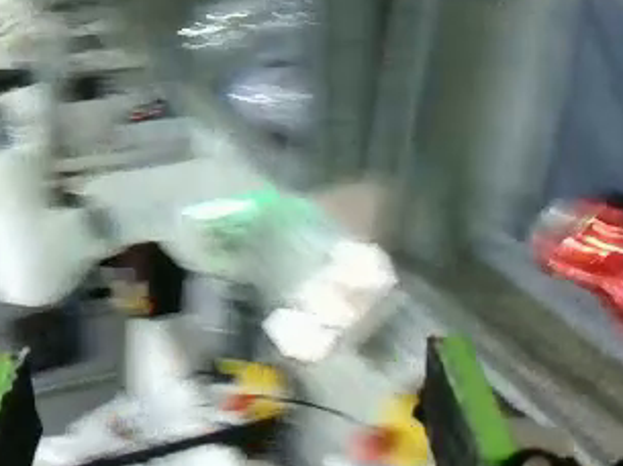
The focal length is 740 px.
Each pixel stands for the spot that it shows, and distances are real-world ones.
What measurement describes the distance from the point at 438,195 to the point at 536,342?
0.109 meters

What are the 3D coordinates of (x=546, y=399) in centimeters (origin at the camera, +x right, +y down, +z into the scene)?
(12.0, 8.5, 35.8)

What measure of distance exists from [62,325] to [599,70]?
104.41 inches

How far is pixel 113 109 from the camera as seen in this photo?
2452 mm

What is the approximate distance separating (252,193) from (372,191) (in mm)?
489

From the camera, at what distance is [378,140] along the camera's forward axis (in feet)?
1.764

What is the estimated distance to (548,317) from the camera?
1.402ft

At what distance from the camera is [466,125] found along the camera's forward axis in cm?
44.4

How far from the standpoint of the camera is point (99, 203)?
3.261 ft

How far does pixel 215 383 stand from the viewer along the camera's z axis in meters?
1.145

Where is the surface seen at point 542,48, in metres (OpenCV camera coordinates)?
(0.136, -0.103, 0.405)

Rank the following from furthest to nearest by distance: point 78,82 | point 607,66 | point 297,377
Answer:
1. point 78,82
2. point 297,377
3. point 607,66

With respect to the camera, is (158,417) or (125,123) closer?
(158,417)

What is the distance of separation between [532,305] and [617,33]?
0.169 meters

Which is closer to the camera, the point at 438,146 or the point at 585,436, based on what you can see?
the point at 585,436

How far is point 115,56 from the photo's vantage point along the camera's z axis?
2373mm

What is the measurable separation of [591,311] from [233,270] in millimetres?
725

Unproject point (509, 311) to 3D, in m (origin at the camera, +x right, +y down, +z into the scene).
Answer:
(0.120, 0.049, 0.436)

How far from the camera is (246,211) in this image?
106.4cm

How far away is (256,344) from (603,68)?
2.701 feet

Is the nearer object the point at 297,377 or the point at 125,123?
the point at 297,377

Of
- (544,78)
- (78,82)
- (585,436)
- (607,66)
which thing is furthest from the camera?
(78,82)

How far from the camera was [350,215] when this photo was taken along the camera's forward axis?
0.638 meters
